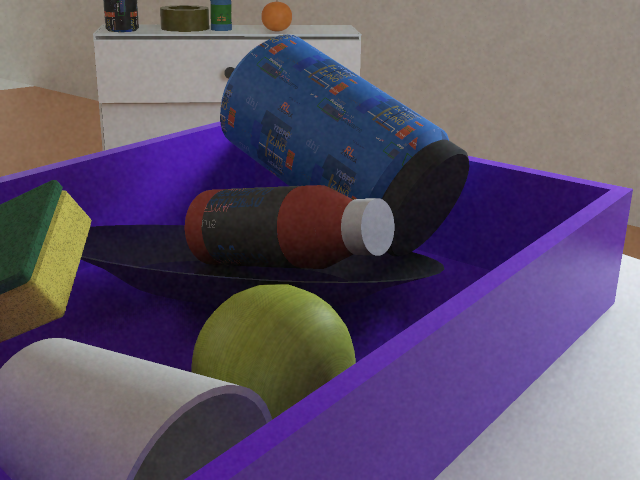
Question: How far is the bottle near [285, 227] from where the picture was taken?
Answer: roughly 0.447 m

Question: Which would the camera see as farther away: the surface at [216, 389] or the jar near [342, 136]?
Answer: the jar near [342, 136]

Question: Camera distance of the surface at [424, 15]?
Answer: roughly 3.232 m

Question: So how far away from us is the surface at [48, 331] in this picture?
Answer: roughly 0.468 m

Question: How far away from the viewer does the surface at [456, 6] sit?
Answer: roughly 3.136 m

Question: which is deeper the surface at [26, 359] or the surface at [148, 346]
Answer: the surface at [148, 346]

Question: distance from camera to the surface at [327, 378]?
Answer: roughly 0.340 m

